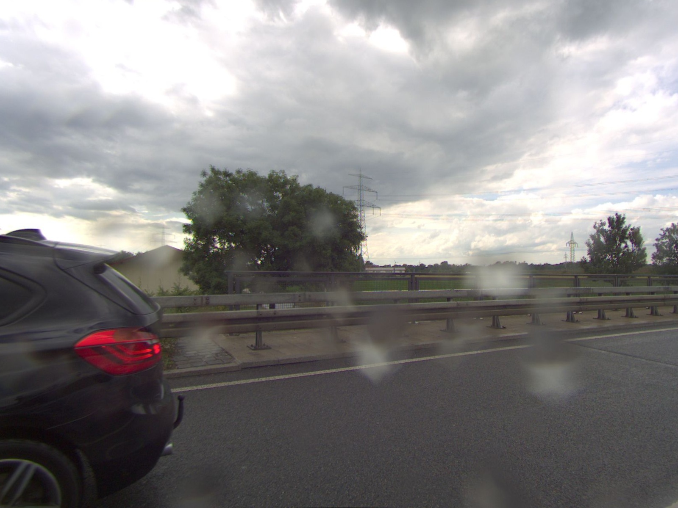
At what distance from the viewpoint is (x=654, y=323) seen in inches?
399

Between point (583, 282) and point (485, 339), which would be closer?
point (485, 339)

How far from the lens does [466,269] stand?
1005cm

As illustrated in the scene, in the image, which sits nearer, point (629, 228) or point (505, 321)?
point (505, 321)

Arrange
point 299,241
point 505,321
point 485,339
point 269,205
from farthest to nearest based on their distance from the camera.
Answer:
point 269,205 > point 299,241 > point 505,321 > point 485,339

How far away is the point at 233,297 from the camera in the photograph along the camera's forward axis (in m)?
2.53

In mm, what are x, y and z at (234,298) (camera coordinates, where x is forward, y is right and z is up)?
(2392, -596, -244)

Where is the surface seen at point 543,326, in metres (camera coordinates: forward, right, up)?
(8.94, 4.41, -1.50)

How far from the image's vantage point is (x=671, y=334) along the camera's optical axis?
347 inches

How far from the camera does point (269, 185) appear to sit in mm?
27723

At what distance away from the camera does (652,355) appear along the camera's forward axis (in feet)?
21.7

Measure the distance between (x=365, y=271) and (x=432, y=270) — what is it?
1842 millimetres

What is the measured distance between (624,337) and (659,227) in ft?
184

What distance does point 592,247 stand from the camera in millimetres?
46456

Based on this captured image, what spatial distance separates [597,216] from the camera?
47.9m

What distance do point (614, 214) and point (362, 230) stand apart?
34323 mm

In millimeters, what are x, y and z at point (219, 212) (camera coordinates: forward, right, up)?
(25472, -7271, 2430)

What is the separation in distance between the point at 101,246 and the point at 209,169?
92.9 ft

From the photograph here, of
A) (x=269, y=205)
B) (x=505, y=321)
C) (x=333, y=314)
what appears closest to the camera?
(x=333, y=314)

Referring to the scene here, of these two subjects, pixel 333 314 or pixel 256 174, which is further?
pixel 256 174

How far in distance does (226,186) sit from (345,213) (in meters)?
7.71

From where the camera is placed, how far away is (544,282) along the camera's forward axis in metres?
11.6

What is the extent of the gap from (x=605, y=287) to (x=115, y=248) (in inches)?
479
